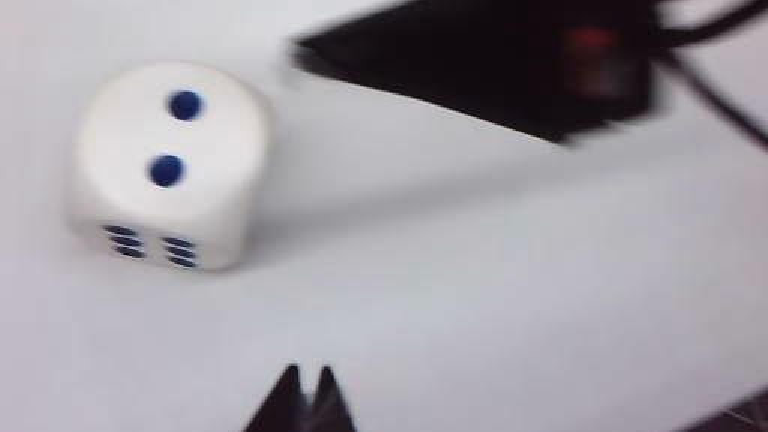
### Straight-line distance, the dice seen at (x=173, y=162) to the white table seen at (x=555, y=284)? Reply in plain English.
The Euclidean distance from the dice seen at (x=173, y=162) to the white table seen at (x=555, y=284) measures 235 millimeters.

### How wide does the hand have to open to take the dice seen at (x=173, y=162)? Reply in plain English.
The true width of the dice seen at (x=173, y=162) is 79 millimeters.

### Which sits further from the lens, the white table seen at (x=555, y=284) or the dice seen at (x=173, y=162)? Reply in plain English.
Between the dice seen at (x=173, y=162) and the white table seen at (x=555, y=284), the greater distance from the camera belongs to the white table.

